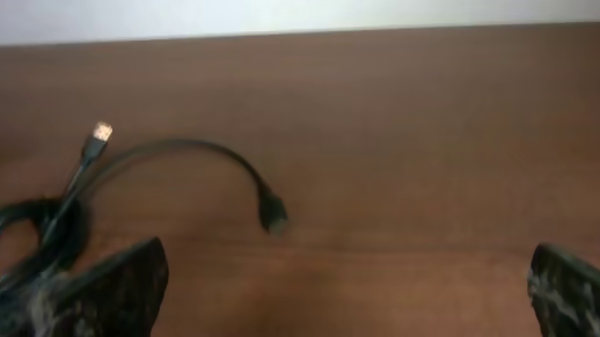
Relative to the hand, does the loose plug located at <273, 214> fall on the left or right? Left, that's it.
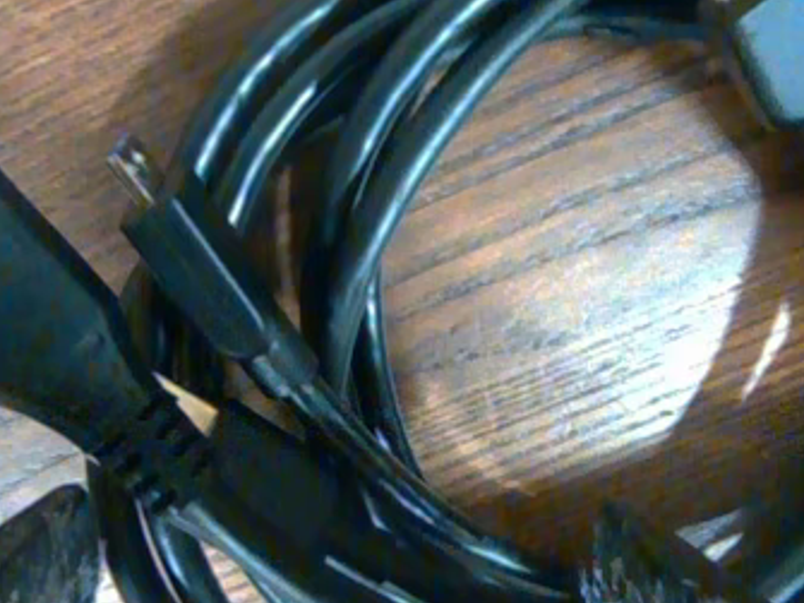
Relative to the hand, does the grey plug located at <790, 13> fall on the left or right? Right, that's it.
